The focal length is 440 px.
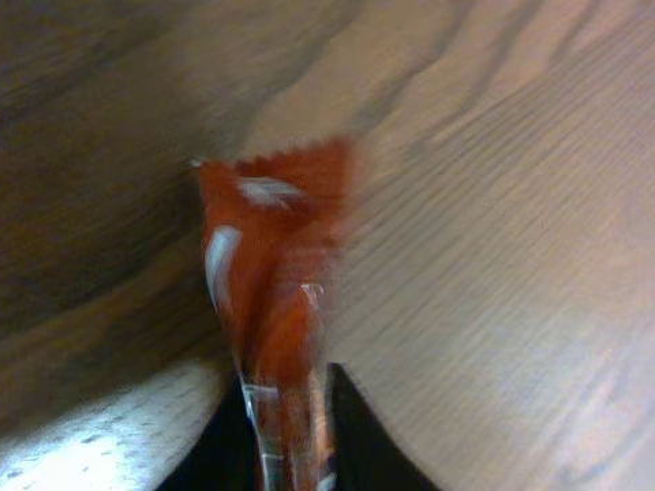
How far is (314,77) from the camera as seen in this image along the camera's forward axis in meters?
0.11

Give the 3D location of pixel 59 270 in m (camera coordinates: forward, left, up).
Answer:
(0.087, 0.056, -0.005)

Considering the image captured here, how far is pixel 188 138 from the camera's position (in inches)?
3.85

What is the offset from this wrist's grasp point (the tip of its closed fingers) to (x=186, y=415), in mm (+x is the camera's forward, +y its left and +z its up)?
(13, 25, -8)

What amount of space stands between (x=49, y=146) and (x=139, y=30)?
3.1 centimetres

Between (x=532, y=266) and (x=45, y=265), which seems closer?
(x=45, y=265)

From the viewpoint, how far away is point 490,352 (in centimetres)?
17.8

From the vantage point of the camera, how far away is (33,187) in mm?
82

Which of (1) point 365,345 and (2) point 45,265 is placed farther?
(1) point 365,345

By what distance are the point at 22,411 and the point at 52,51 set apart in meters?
0.07

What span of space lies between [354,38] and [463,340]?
11.0cm

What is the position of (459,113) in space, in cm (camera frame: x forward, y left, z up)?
(14.7, -4.2, 4.3)

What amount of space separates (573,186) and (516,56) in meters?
0.07

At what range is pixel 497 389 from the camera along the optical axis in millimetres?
186

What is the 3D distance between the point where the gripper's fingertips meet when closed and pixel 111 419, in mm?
40

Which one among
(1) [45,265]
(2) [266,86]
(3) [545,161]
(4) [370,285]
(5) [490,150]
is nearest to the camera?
(1) [45,265]

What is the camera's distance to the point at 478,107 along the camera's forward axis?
6.01 inches

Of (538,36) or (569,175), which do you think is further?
(569,175)

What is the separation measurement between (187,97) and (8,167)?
39mm

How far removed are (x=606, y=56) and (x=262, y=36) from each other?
16.0 cm

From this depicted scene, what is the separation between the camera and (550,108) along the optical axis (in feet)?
0.58

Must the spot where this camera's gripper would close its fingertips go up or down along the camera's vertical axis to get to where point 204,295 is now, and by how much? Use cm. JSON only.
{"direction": "up", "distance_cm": 2.2}

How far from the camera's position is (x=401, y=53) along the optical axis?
129 mm

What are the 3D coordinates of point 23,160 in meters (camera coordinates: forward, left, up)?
(0.080, 0.059, 0.017)

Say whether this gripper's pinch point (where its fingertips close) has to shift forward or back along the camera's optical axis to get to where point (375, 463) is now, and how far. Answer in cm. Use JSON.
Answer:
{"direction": "back", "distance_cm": 3.4}

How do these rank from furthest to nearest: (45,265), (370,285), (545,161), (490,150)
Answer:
1. (545,161)
2. (490,150)
3. (370,285)
4. (45,265)

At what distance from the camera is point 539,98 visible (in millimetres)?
171
